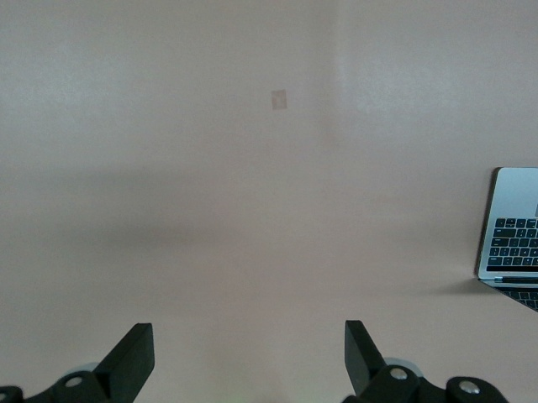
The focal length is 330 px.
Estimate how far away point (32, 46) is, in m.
0.50
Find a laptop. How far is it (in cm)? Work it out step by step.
Position in the image: (507, 262)
Opposite edges: (507, 167), (507, 295)
Size in pixels = 295 - 167 = 128 px
True size ≈ 22.6 cm
Depth = focal length · true size / size in pixels = 330 · 22.6 / 128 = 58.3 cm
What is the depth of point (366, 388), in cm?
10.0
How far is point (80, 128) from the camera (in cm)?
52.9
